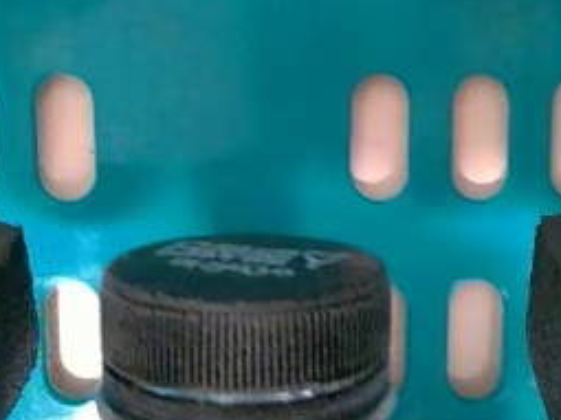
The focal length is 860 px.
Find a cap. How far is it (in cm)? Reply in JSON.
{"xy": [240, 337], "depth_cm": 10.1}
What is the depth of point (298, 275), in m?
0.112
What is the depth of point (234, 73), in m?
0.154
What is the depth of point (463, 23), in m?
0.154
